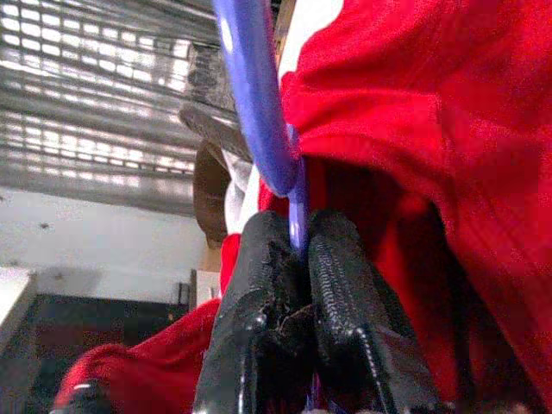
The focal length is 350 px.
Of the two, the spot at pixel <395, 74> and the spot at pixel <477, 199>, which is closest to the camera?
the spot at pixel <477, 199>
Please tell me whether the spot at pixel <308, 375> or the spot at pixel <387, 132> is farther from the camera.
the spot at pixel <387, 132>
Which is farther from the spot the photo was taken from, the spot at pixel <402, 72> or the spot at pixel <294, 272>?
the spot at pixel <402, 72>
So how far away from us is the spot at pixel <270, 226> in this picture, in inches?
3.2 inches
